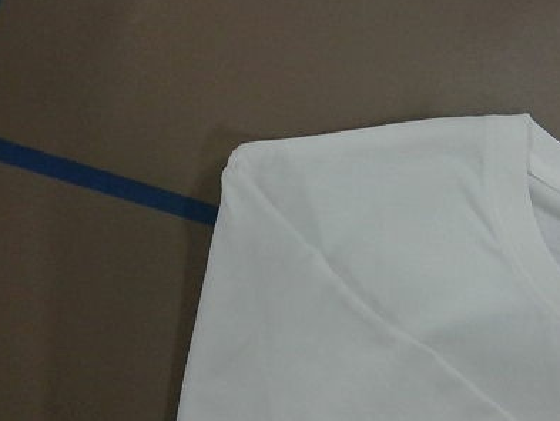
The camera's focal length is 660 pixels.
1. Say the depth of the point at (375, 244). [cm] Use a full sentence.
Measured from the camera, the point at (375, 244) is 34.2 centimeters away.
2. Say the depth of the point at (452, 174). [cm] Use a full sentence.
Measured from the camera, the point at (452, 174) is 35.5 centimeters away.
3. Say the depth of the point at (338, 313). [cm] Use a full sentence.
Measured from the camera, the point at (338, 313) is 33.4 centimeters away.
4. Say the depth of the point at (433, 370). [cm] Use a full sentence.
Measured from the camera, the point at (433, 370) is 33.9 centimeters away.
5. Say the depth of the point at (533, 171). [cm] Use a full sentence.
Measured from the camera, the point at (533, 171) is 36.5 centimeters away.
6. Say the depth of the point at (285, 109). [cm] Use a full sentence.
Measured from the camera, the point at (285, 109) is 34.2 centimeters away.
